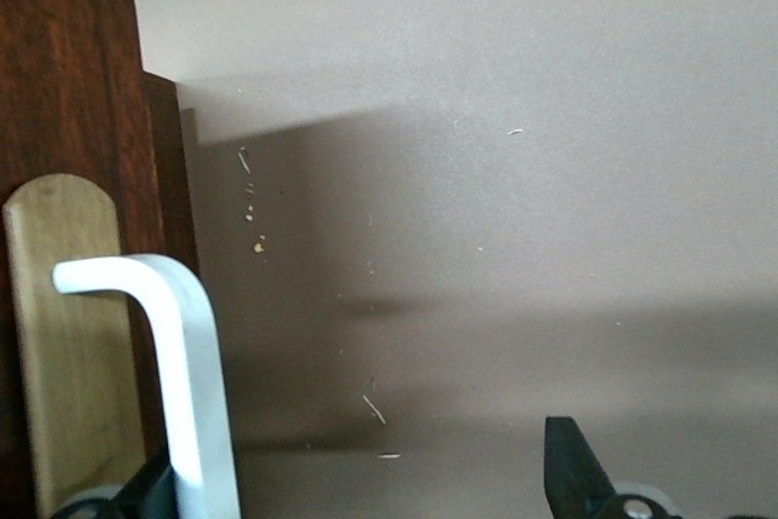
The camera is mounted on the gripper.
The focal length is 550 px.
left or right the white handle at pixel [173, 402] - left
